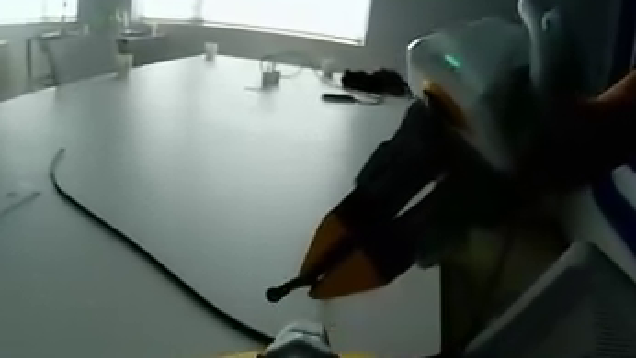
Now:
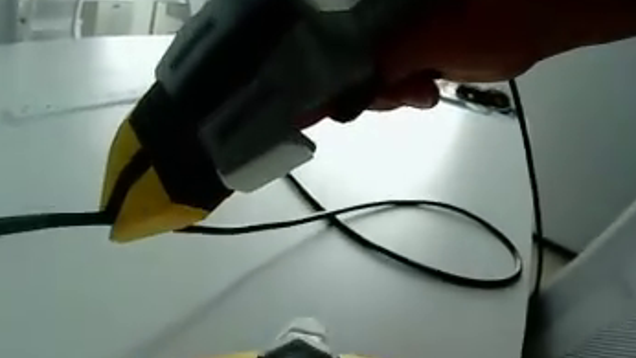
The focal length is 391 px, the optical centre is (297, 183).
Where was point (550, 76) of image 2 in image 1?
hidden
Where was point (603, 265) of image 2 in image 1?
[522, 339]
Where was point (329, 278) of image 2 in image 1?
out of view
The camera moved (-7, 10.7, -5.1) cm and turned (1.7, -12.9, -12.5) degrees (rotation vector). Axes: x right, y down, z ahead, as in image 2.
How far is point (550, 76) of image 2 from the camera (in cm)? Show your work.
Same point in image 1: hidden, so can't triangulate
Depth by eye ≈ 189.2 cm
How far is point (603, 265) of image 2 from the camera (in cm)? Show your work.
Same point in image 1: (522, 339)
Lens distortion: too large to triangulate
Depth by eye ≈ 26.9 cm
